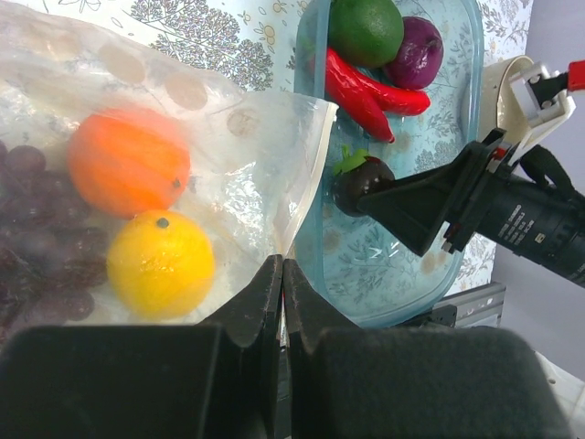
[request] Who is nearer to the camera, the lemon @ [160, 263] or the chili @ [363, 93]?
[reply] The lemon
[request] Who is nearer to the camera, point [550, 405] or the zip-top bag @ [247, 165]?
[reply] Point [550, 405]
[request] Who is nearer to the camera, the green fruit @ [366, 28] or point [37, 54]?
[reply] Point [37, 54]
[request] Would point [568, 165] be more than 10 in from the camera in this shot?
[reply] Yes
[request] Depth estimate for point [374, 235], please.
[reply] 0.467 m
